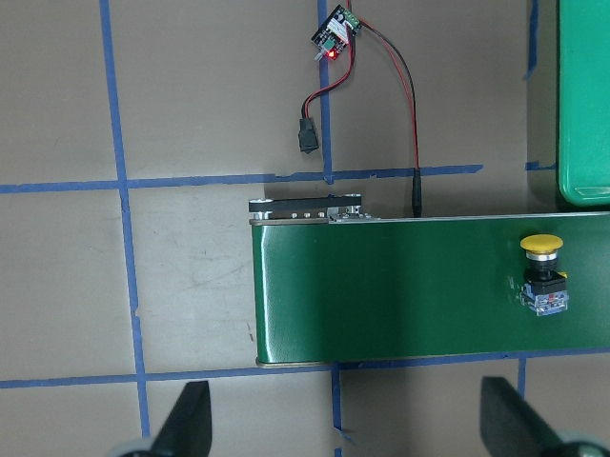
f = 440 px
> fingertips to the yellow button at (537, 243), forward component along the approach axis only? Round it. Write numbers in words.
twelve inches
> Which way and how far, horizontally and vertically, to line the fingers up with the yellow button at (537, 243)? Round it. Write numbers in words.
nine inches to the right and zero inches up
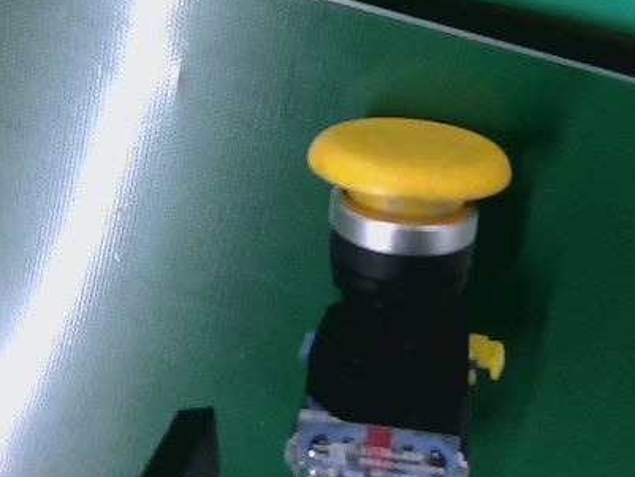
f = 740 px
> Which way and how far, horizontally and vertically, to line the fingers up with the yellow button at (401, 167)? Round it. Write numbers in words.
zero inches to the left and two inches up
